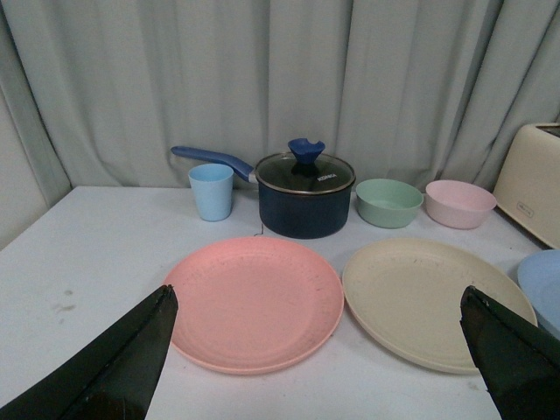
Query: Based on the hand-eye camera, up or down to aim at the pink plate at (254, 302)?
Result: down
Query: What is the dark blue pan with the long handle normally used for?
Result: It is normally used for cooking or heating food on a stove.
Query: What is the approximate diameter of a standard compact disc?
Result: A standard compact disc is approximately 12 centimetres in diameter.
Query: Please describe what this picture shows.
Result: The picture shows plates, bowls, a cup and a lidded pan arranged on a white table in front of a pale curtain, with two dark gripper fingers in the foreground.
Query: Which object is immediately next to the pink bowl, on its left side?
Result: The green bowl.
